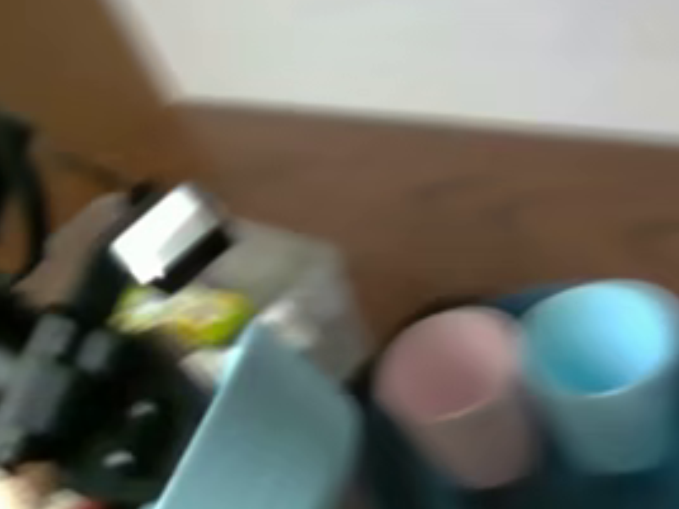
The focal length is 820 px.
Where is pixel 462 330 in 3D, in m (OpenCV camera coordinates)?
(0.069, 0.043, 0.471)

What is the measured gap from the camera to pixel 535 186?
0.676 m

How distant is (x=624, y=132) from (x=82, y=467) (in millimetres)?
529

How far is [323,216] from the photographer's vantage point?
774 millimetres

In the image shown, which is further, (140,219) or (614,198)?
(614,198)

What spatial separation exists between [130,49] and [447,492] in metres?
0.832

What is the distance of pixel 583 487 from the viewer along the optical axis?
0.454 m

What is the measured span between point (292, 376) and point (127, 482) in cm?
9.1

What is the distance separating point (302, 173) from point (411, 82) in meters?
0.142

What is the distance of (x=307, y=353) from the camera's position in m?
0.550

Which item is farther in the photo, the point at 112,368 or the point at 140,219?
the point at 140,219

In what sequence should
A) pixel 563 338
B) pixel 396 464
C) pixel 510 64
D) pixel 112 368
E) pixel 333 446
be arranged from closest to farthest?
1. pixel 333 446
2. pixel 112 368
3. pixel 563 338
4. pixel 396 464
5. pixel 510 64

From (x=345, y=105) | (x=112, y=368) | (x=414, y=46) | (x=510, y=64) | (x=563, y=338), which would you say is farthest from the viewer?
(x=345, y=105)

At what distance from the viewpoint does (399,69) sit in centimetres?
81.0

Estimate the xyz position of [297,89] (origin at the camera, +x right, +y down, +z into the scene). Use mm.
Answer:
(-50, -189, 954)

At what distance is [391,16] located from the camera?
766mm

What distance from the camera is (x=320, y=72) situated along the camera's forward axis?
0.900 m

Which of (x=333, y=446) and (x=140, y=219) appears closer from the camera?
(x=333, y=446)

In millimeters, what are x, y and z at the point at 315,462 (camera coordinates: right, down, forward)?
(-8, 65, 255)

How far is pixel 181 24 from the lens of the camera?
101.6cm

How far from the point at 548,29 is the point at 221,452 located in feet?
1.716

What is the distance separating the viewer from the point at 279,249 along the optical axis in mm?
622

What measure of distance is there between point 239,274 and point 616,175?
0.314m
